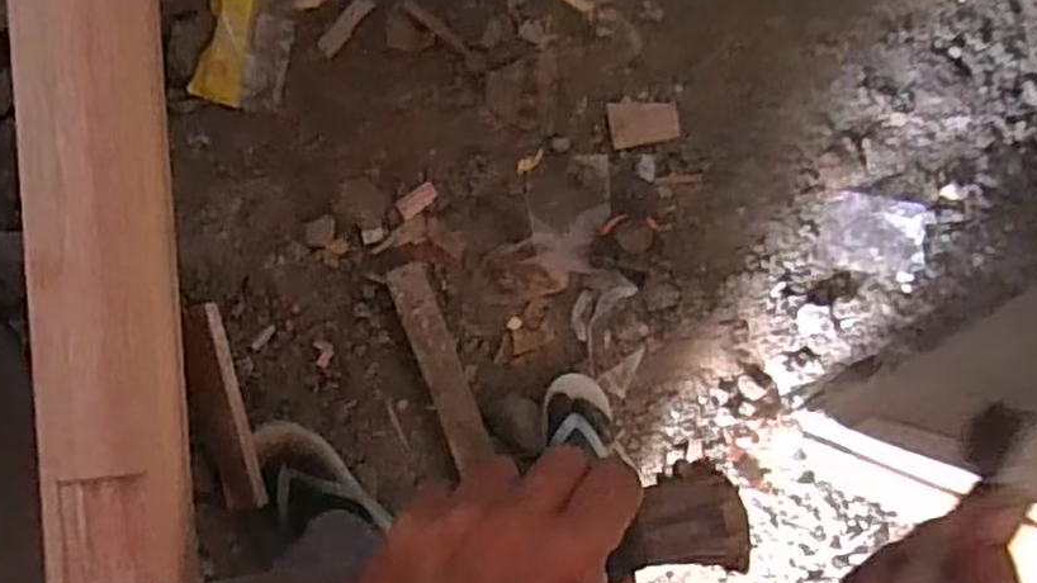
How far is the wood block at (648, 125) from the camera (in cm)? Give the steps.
Opposite edges: (607, 125), (681, 125)
Actual span ~ 10.4 cm
Span in the image = 681 - 607 = 74 px
Focal length ~ 860 px
Depth = focal length * actual span / span in the image = 860 * 10.4 / 74 = 120.9 cm
